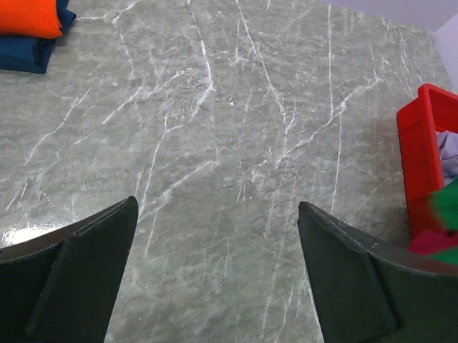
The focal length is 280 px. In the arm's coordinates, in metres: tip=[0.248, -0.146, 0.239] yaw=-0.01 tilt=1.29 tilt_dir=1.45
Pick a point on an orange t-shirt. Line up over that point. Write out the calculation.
Orange t-shirt: at (33, 18)
Going straight down, the gripper lands at: (161, 251)
Offset right in the image ≈ -0.189 m
Offset up in the image ≈ 0.264 m
Image right, in the arm's axes = (cos(yaw), sin(yaw)) = (cos(-0.01), sin(-0.01)) = (1.000, -0.010)
Image up, in the arm's axes = (-sin(yaw), cos(yaw)) = (0.010, 1.000)
Move = offset right × image right + offset up × image up = -0.189 × (1.000, -0.010) + 0.264 × (0.010, 1.000) = (-0.186, 0.266) m
Target = tip + move = (0.248, -0.146) + (-0.186, 0.266) = (0.062, 0.120) m
Length of the move = √((-0.186)² + 0.266²) = 0.325 m
Lined up already (within 0.02 m)? 0.325 ≥ 0.02, so no
